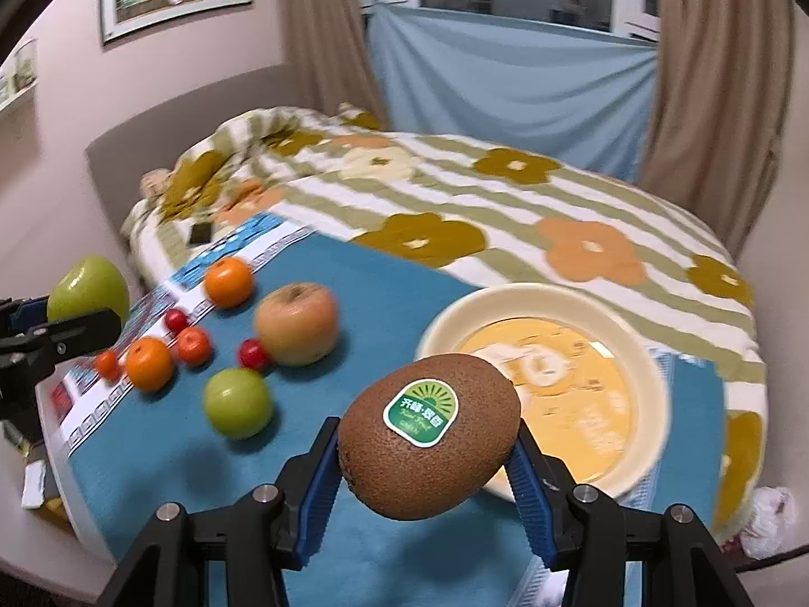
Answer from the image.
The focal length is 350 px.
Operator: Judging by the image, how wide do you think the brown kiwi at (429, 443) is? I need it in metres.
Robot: ~0.061 m.
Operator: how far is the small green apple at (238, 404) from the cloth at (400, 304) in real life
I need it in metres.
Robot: ~0.185 m.
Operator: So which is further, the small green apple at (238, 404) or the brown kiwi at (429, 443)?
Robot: The small green apple.
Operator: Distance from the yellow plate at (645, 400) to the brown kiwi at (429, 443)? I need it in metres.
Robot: ~0.230 m.
